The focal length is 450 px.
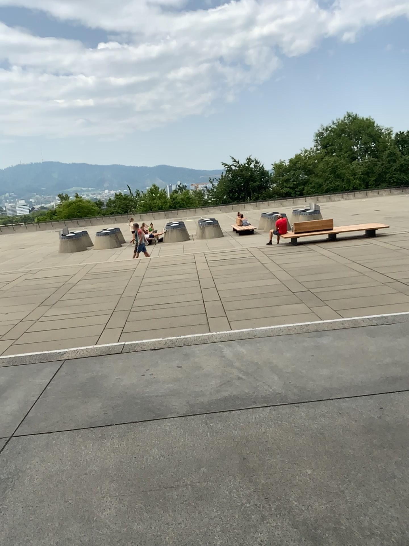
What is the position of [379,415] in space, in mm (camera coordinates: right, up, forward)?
(1030, -855, 2693)

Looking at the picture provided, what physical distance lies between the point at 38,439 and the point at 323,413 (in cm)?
177

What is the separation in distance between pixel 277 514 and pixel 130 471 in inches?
32.3

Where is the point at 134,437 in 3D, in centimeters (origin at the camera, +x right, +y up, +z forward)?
(-43, -100, 274)

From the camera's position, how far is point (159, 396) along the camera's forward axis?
3.25 meters

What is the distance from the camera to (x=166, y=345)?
4.49m

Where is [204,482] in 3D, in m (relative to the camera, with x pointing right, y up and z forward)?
(0.00, -1.04, 2.25)

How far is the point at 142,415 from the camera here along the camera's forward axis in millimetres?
2998

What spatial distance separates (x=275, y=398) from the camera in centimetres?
305

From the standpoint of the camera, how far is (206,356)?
4.05 metres

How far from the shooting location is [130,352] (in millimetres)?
4406

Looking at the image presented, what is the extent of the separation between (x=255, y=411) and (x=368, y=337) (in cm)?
161

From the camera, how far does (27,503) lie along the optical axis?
7.26ft

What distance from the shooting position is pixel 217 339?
4570 millimetres

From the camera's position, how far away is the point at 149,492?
2.20 meters

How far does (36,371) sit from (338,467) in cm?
276

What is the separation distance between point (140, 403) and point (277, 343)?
1551 millimetres
